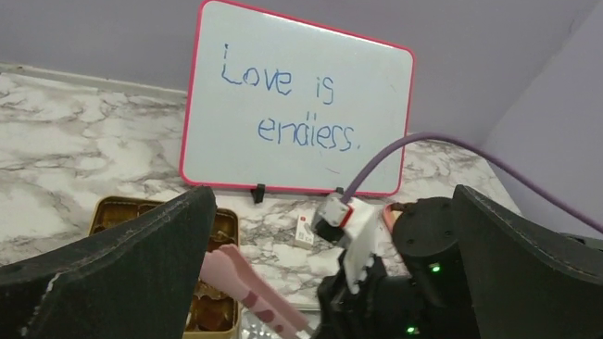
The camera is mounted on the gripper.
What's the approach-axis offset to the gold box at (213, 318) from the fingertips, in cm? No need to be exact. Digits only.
7

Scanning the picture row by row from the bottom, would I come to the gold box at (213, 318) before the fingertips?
yes

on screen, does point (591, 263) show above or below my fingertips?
below

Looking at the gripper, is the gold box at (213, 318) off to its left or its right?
left

